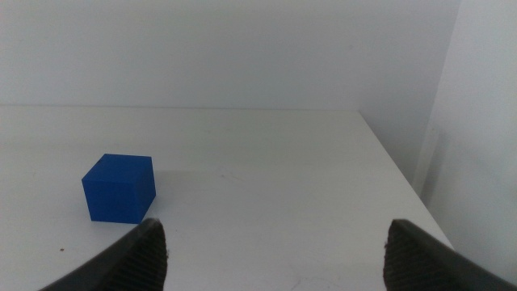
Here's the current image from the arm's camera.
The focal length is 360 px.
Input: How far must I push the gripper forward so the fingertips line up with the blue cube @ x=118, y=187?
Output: 8.4 inches
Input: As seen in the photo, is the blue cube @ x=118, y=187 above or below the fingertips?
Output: above
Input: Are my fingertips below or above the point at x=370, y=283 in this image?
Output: above
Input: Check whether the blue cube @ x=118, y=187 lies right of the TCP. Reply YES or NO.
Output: NO
